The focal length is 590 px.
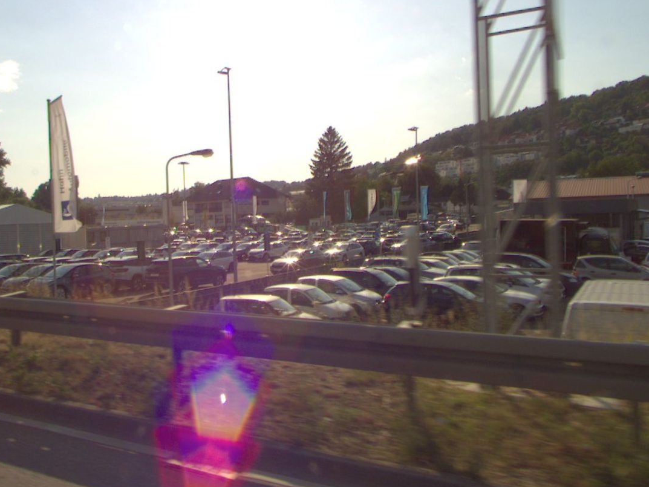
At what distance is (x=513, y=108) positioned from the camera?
214 inches

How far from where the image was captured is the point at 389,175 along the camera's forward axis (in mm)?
32286

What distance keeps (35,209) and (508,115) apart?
58.2m

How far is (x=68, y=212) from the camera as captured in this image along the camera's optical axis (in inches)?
695

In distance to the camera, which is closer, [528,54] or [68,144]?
[528,54]

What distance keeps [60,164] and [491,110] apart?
50.6ft

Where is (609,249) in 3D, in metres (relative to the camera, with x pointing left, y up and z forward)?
(-14.55, -0.24, 33.68)

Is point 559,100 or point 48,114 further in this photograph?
point 48,114

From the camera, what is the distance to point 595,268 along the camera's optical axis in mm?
30314

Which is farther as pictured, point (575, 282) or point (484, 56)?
point (575, 282)

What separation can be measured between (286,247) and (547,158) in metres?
49.1

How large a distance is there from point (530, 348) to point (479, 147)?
15.1m

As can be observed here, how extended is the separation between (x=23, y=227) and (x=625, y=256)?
49.1m

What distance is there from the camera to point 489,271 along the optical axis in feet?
16.7

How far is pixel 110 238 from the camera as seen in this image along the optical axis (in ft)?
176

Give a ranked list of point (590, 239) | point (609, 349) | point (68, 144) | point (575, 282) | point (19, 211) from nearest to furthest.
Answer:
point (609, 349), point (68, 144), point (575, 282), point (590, 239), point (19, 211)

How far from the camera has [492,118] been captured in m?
5.50

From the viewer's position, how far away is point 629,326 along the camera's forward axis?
10078mm

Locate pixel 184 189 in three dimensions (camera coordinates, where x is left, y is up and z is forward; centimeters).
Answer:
(1625, 602, 6693)

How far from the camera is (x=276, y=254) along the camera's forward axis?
5224 centimetres

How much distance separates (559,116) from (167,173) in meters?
14.0

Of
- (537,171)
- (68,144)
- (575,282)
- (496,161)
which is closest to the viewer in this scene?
(537,171)

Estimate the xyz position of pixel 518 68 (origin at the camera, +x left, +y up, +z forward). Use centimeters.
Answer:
(-148, 131, 485)
